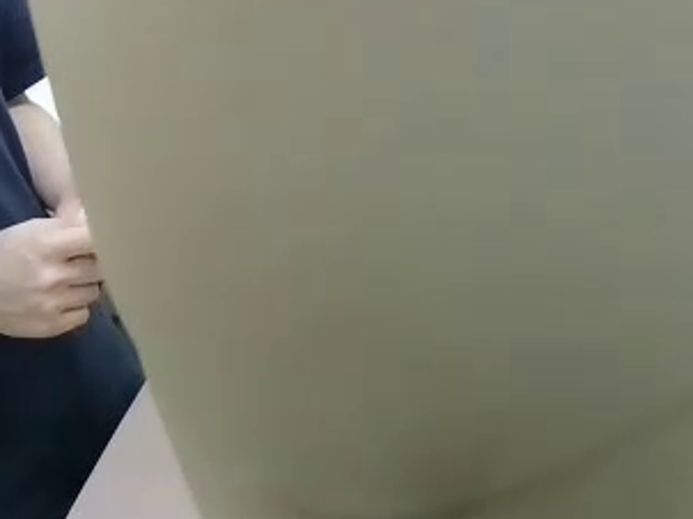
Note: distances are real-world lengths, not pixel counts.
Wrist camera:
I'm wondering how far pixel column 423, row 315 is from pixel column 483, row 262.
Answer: 0.6 cm
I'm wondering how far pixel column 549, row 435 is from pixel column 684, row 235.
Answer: 1.8 cm
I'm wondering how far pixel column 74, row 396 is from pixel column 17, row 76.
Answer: 31.7 cm
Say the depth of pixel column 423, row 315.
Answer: 5.5 cm
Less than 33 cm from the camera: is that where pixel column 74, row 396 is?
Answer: No
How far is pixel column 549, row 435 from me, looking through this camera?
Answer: 5.9 cm
